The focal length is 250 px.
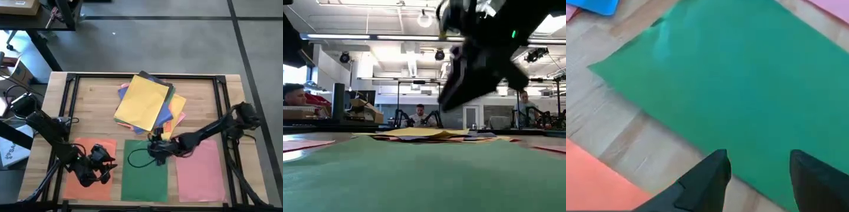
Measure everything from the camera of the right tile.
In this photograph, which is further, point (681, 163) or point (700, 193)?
point (681, 163)

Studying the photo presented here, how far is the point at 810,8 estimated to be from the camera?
341 millimetres

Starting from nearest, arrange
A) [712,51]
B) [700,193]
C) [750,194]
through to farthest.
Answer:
[700,193] → [750,194] → [712,51]

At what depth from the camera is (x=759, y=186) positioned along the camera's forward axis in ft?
0.670

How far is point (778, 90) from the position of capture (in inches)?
10.19

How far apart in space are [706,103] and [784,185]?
103mm

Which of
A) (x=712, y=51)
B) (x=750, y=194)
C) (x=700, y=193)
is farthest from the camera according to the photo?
(x=712, y=51)

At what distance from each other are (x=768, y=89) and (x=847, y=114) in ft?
0.324

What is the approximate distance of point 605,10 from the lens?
25.4 centimetres

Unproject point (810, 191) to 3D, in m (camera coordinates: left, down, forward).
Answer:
(-0.035, 0.029, 0.078)

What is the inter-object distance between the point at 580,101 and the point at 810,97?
0.223 metres

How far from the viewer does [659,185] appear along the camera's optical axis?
19.0 cm

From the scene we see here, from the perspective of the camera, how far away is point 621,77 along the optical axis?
22.7cm

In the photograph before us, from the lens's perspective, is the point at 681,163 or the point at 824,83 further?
the point at 824,83

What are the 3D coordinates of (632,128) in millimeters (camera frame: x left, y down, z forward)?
(60, 18, 207)

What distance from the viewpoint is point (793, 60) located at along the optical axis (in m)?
0.285

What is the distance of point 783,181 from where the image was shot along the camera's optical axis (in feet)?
0.692

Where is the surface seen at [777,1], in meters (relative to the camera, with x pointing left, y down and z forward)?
(-0.095, -0.141, 0.330)

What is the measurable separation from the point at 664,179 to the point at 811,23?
0.279 metres

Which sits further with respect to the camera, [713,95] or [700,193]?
[713,95]

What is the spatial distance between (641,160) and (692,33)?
14.5 centimetres

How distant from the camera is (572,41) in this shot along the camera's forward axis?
234 mm
